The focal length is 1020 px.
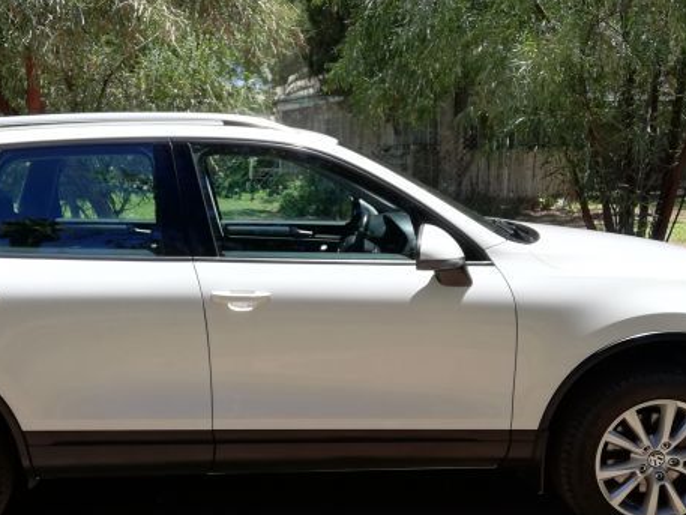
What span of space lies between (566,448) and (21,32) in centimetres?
457

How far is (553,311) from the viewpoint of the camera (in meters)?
4.20

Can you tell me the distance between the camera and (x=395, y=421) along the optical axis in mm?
4224

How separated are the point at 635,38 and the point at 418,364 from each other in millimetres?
4904

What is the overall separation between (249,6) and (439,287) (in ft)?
15.5

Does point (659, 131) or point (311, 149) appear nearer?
point (311, 149)

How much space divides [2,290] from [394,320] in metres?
1.59

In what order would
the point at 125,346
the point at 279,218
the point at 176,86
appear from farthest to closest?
the point at 176,86
the point at 279,218
the point at 125,346

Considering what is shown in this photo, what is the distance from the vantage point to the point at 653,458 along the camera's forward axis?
430cm

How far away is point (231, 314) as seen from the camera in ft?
13.4

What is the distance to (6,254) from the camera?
4.13m

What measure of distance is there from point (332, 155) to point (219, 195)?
1.82 feet

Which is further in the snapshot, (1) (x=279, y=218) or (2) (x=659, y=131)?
(2) (x=659, y=131)

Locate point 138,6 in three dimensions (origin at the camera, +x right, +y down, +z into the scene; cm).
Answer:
(-137, -168, 686)

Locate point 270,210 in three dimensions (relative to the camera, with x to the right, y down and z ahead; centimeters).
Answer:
(-34, -22, 482)

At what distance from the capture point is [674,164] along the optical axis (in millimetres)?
9593

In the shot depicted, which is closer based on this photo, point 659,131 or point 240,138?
point 240,138

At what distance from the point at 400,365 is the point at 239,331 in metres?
0.67

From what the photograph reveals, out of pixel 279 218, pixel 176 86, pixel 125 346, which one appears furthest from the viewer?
pixel 176 86

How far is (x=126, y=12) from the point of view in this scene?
7.00 m

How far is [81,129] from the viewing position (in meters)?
4.34

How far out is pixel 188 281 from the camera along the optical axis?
410 centimetres

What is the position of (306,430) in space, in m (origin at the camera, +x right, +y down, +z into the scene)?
(-0.15, 0.72, 4.18)
